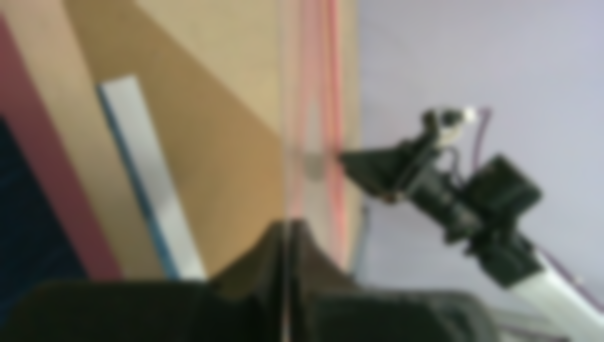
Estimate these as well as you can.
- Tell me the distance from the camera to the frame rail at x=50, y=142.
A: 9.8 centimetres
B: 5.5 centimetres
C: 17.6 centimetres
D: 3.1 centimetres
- A
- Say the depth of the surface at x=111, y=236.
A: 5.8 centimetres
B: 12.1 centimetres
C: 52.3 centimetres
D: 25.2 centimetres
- B
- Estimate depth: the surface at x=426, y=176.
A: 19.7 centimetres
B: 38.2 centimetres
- B
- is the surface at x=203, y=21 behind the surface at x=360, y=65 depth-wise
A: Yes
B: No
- B
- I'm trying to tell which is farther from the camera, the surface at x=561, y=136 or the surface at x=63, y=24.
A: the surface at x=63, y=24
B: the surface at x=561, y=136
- B
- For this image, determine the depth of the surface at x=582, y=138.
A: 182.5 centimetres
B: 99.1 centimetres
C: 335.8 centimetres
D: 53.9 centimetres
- D
